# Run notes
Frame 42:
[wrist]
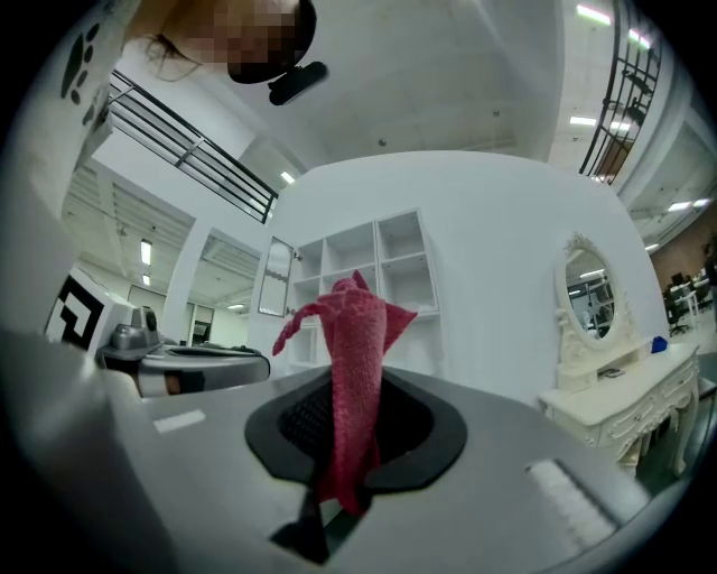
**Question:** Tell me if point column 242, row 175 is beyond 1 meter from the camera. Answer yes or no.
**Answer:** yes

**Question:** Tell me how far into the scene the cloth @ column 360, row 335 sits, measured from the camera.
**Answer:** Looks like 0.09 meters.

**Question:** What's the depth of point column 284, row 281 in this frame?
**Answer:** Around 1.13 meters.

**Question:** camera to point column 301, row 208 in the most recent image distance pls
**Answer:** That's 1.98 meters.

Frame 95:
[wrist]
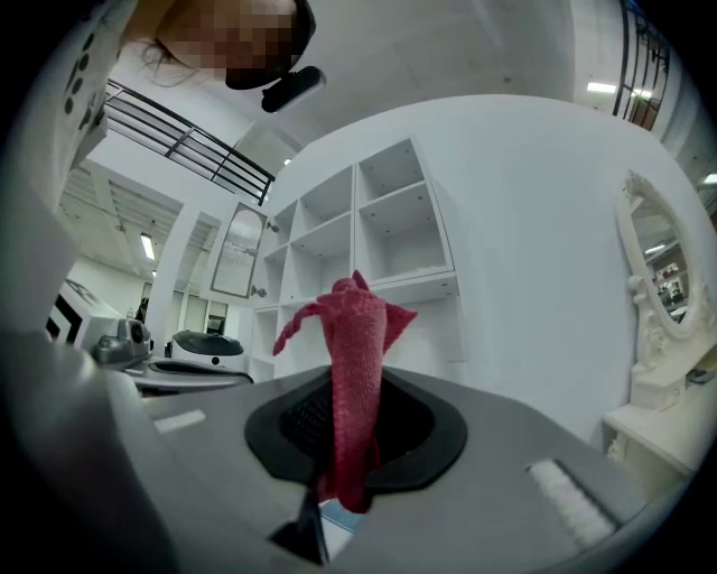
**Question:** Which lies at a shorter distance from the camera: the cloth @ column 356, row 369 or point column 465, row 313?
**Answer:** The cloth @ column 356, row 369, by the look of it.

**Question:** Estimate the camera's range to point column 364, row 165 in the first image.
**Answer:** Roughly 1.72 meters from the viewpoint.

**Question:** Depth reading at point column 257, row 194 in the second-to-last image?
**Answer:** 2.49 meters.

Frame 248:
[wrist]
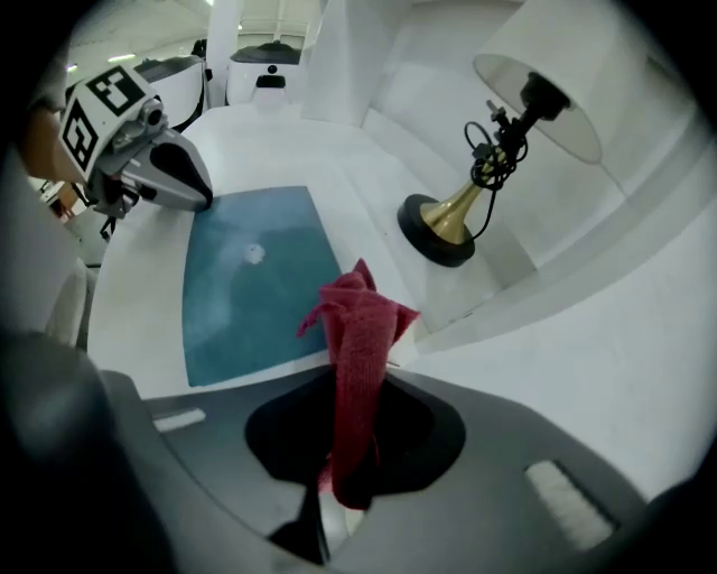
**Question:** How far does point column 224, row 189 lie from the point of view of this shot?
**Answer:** 0.18 meters or so.

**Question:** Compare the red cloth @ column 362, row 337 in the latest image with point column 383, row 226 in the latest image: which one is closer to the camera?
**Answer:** Pretty sure it's the red cloth @ column 362, row 337 in the latest image.

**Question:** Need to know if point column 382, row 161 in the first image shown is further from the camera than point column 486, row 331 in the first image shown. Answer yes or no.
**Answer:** yes

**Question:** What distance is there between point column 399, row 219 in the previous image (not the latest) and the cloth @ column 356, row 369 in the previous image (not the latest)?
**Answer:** My estimate is 0.64 meters.

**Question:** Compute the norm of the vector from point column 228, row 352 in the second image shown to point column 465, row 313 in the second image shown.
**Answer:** approx 1.34 meters

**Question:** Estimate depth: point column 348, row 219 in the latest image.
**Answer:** Estimated at 0.21 meters.

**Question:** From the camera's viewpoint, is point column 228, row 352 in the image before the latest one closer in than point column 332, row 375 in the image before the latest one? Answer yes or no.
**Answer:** no

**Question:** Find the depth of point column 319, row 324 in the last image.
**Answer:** It's roughly 0.14 meters from the lens.

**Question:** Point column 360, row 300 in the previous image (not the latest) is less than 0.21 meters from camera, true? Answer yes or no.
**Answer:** yes

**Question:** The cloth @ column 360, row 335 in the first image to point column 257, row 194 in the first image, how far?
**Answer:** Just about 3.40 meters.

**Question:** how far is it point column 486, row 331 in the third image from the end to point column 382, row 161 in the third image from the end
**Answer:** About 1.83 meters, straight-line.

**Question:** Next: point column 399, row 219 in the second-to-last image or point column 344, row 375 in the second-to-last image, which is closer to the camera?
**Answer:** Pretty sure it's point column 344, row 375 in the second-to-last image.

